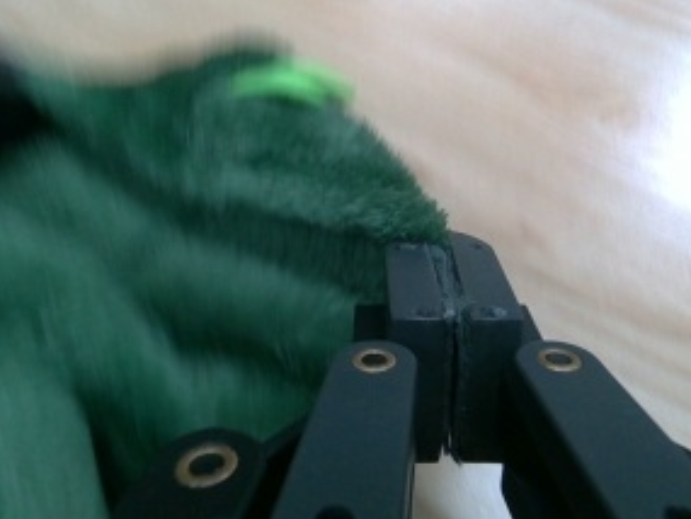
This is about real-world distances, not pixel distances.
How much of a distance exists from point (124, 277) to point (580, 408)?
0.351 ft

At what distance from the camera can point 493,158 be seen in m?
0.159

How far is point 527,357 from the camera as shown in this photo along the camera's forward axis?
0.071 m

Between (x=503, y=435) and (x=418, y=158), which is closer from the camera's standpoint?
(x=503, y=435)

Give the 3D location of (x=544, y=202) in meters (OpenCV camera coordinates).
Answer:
(0.059, -0.017, 0.150)

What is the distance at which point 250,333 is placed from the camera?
114 millimetres

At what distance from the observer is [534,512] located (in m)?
0.067

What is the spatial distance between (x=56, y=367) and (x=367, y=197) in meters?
0.075

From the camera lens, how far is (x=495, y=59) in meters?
0.182

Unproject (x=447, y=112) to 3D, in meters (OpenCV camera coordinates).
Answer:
(0.034, -0.048, 0.170)

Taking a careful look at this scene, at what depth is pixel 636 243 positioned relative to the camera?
141 millimetres

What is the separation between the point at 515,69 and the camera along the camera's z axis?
0.178 meters

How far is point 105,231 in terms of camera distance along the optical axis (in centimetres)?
14.2

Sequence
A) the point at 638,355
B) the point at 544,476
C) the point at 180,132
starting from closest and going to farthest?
the point at 544,476 < the point at 638,355 < the point at 180,132

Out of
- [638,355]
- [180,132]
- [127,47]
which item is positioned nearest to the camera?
[638,355]

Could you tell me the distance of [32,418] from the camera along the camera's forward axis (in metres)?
0.101

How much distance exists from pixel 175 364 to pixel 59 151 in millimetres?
87

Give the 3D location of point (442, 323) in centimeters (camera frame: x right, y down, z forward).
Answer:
(1.5, 1.0, 7.9)

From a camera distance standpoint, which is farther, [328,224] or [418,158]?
[418,158]

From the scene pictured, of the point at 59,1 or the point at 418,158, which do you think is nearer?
the point at 418,158

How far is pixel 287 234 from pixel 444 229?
0.127 ft

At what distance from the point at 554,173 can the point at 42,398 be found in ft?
0.461

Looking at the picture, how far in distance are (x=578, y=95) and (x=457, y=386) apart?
133 millimetres
